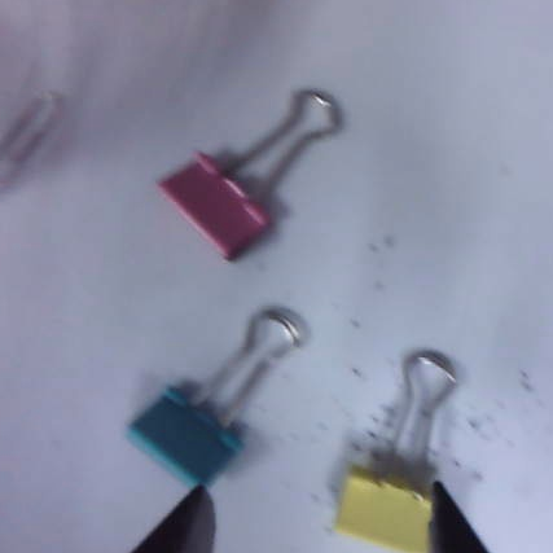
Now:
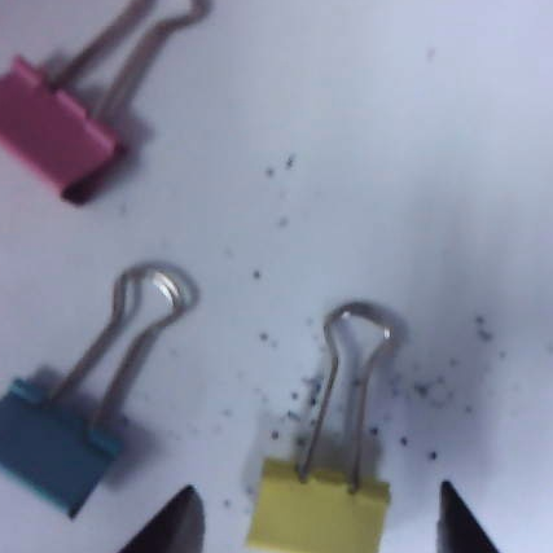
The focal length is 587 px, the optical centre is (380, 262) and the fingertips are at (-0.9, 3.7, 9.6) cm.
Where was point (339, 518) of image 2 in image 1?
[405, 516]
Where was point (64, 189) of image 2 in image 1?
[225, 250]
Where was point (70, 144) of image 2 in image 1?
[232, 217]
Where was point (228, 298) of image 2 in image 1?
[332, 339]
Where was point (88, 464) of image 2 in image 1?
[219, 456]
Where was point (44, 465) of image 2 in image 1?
[188, 454]
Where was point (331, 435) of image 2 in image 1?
[402, 452]
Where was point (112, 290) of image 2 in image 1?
[246, 325]
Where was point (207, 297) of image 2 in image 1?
[316, 337]
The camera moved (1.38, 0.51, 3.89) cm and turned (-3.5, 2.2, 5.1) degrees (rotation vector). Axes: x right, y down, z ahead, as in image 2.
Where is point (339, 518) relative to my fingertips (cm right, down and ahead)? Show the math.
In image 1: (405, 516)
Lens distortion: small
Without the rotation = (405, 516) rotated by (3.5, -2.2, -5.1) degrees = (402, 472)
Disparity in x = 402 - 339 = 63 px
Pixels from centre = 402 - 380 = 22 px
Depth = (focal length · move right - pixels from centre · move ahead) / disparity = (587 · 1.38 - 22 · 3.89) / 63 = (810.06 - 85.58) / 63 = 724.48 / 63 = 11.5 cm
Right of the camera = (x - centre x) · depth / focal length = (339 - 380) · 11.5 / 587 = -0.8 cm
Down from the camera = (y - centre y) · depth / focal length = (518 - 262) · 11.5 / 587 = 5.0 cm
From the fingertips = (right, down, depth) - fingertips = (-0.8, 5.0, 11.5) - (-0.9, 3.7, 9.6) = (0.1, 1.3, 1.9) cm
If I closed now, would that point be between the fingertips? no
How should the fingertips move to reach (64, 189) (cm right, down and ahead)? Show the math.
In image 1: (225, 250)
Lens distortion: small
Without the rotation = (225, 250) rotated by (3.5, -2.2, -5.1) degrees = (198, 229)
Disparity in x = 198 - 64 = 134 px
Pixels from centre = 198 - 380 = -182 px
Depth = (focal length · move right - pixels from centre · move ahead) / disparity = (587 · 1.38 - (-182) · 3.89) / 134 = (810.06 - (-707.98)) / 134 = 1518.04 / 134 = 11.3 cm
Right of the camera = (x - centre x) · depth / focal length = (64 - 380) · 11.3 / 587 = -6.1 cm
Down from the camera = (y - centre y) · depth / focal length = (189 - 262) · 11.3 / 587 = -1.4 cm
From the fingertips = (right, down, depth) - fingertips = (-6.1, -1.4, 11.3) - (-0.9, 3.7, 9.6) = (-5.2, -5.1, 1.7) cm
If I closed now, would that point be between the fingertips? no
